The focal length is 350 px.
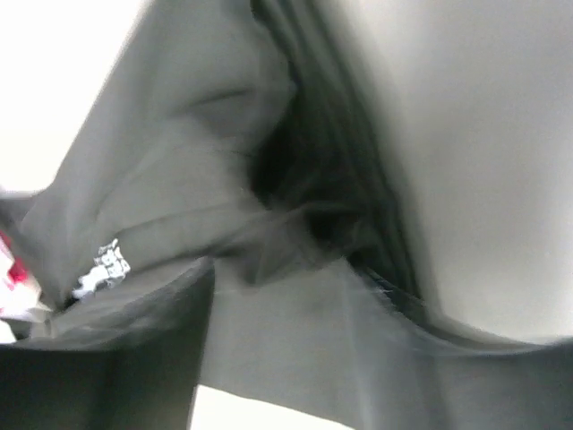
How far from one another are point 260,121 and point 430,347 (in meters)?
0.105

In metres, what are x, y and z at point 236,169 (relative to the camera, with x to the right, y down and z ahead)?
(-0.022, -0.022, 0.157)

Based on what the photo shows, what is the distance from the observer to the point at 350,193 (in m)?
0.131

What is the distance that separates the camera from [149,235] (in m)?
0.239

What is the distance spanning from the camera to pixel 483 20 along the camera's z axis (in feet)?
0.290

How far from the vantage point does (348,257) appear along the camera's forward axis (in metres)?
0.142

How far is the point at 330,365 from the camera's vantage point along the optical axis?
6.93 inches

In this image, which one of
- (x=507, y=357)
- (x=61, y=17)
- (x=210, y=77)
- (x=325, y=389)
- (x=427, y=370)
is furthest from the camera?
(x=61, y=17)

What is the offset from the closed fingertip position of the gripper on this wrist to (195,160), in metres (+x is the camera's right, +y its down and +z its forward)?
(-0.041, -0.048, 0.023)

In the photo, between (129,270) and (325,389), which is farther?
(129,270)

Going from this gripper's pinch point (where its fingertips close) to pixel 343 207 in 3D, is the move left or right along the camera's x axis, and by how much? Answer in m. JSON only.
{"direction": "right", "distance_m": 0.025}

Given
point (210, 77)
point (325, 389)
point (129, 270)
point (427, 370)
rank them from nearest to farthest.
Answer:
1. point (427, 370)
2. point (210, 77)
3. point (325, 389)
4. point (129, 270)

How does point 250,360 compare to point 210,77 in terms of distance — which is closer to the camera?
point 210,77

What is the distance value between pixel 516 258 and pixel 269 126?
0.316ft

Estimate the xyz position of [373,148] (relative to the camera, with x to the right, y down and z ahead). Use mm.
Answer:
(29, -23, 118)

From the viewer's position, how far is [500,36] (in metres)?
0.088

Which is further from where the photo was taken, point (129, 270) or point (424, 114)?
point (129, 270)

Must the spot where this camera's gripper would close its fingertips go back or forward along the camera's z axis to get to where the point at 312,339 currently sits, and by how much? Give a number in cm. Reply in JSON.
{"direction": "forward", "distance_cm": 2.9}

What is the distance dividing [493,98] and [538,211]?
0.034 m

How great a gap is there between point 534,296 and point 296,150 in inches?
3.70

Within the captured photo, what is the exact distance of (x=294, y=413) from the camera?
0.694 ft

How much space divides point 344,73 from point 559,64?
2.23 inches

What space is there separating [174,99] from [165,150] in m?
0.029

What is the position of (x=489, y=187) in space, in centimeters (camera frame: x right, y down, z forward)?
(5.9, -0.9, 10.2)

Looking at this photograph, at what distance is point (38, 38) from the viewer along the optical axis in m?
0.239

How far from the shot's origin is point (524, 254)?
0.105 m

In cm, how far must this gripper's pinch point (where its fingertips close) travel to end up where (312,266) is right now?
1.7
